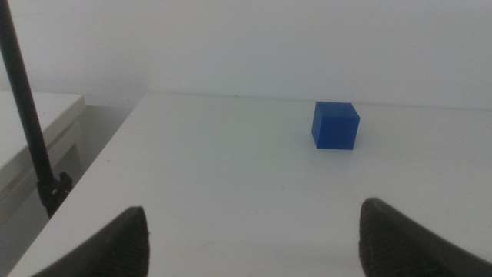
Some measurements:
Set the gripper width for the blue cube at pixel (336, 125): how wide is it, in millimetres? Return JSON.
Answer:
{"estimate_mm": 63}
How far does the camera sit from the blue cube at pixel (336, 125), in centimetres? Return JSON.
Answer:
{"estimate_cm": 46.7}
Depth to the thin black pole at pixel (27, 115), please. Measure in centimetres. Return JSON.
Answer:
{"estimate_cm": 42.9}
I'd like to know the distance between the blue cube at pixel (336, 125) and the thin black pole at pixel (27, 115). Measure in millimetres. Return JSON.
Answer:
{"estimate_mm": 391}
